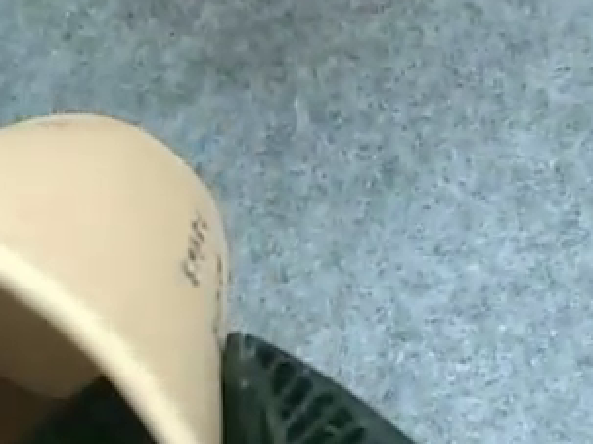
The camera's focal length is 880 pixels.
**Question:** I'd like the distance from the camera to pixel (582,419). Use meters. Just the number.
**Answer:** 0.225

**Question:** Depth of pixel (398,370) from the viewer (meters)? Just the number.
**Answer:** 0.224

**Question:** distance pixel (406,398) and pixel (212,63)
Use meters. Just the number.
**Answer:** 0.099

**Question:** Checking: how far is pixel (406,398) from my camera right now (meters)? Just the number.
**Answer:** 0.224

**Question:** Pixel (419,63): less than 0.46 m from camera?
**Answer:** yes

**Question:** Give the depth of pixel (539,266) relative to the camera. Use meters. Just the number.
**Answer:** 0.228

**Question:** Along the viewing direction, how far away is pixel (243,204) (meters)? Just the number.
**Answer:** 0.227

